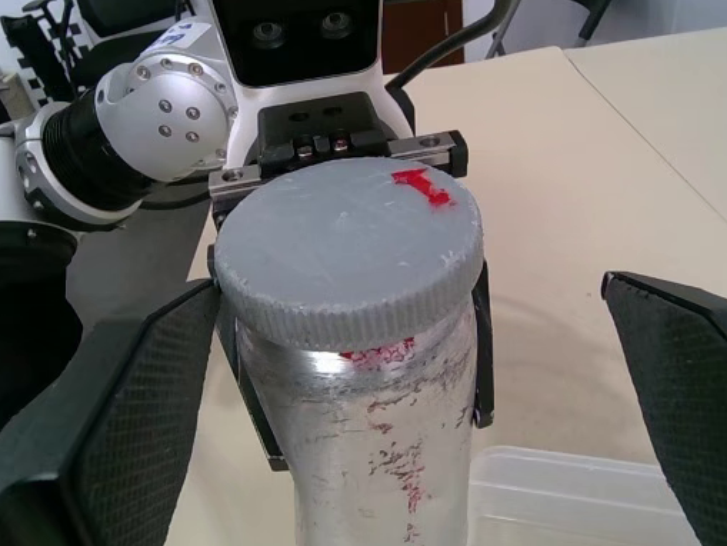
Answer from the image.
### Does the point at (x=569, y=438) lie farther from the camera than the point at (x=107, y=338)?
Yes.

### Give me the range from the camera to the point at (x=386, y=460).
104 mm.

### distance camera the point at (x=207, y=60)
234 mm.

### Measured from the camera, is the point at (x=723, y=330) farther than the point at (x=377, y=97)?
No.

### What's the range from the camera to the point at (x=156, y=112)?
240 mm.

